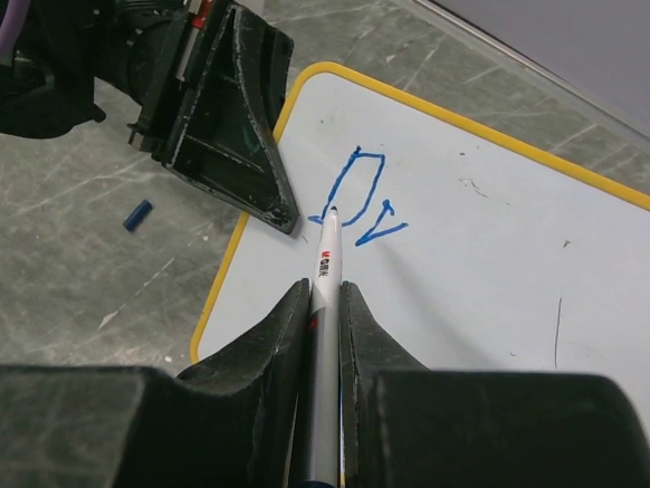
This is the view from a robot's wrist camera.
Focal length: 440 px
Input: The spot at pixel [110, 485] is how far from the spot at pixel [233, 171]?
a) 75.8 cm
b) 41.6 cm
c) 22.8 cm
d) 12.5 cm
Output: c)
Input: How much farther from the viewer is the spot at pixel [280, 32] than the spot at pixel [593, 200]?
a) 5.8 cm
b) 11.3 cm
c) 43.5 cm
d) 22.2 cm
Output: a)
Input: Is the spot at pixel [165, 139] less than 20 cm out from the lens?
a) No
b) Yes
Output: a)
Input: Estimate the camera's range to the spot at pixel [110, 485].
a) 3.2 cm
b) 5.5 cm
Output: a)
Input: What depth does the camera see the spot at pixel [233, 171] at?
a) 25.0 cm
b) 14.7 cm
Output: a)
Input: Find the distance between the spot at pixel [328, 132] and the spot at pixel [165, 139].
a) 9.3 cm
b) 13.3 cm
c) 27.1 cm
d) 19.0 cm
Output: a)
Input: Say the depth of the spot at pixel [328, 132].
a) 24.3 cm
b) 96.8 cm
c) 193.3 cm
d) 48.5 cm
Output: a)
